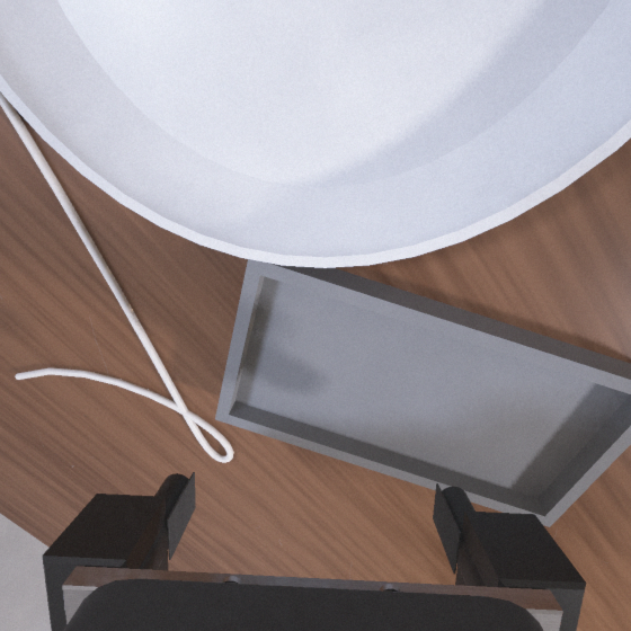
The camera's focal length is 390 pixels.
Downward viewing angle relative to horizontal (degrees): 61°
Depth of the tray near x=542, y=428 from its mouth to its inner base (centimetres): 0.9 centimetres
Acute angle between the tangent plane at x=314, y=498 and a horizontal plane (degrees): 0°
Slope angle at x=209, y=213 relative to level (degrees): 48°
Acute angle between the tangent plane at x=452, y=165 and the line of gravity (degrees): 59°
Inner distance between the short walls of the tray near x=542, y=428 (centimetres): 13.9 centimetres
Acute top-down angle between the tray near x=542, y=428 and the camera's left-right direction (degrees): 16°
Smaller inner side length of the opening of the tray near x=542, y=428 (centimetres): 6.6 centimetres
